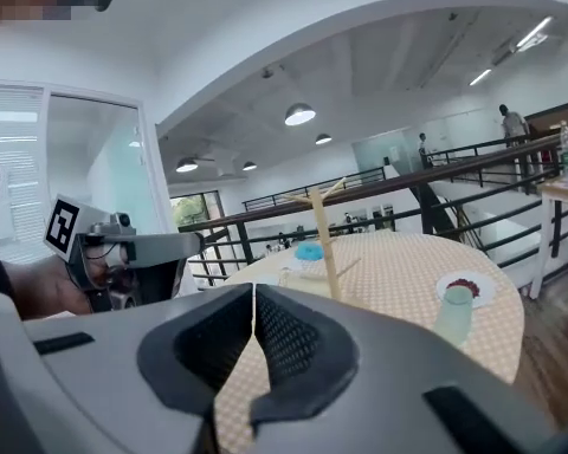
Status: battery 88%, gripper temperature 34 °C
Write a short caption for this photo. A gripper faces a wooden peg stand on a round, checkered table beside an indoor railing.
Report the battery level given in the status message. The battery level is 88%.
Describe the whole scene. A gripper reaches toward a round table with a checkered cloth, which holds a wooden stand with pegs, a pale green cup, a white plate with dark red items and a blue object. Another hand-held device with a square marker is at the left. Behind the table are dark railings, hanging lamps and a couple of people in a bright, open building.
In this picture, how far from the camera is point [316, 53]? 2.660 meters.
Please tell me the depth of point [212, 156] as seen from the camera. 4.505 meters.
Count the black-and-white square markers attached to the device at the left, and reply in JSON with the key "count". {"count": 1}
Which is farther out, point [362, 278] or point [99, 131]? Point [99, 131].
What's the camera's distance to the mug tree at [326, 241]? 0.391 meters.
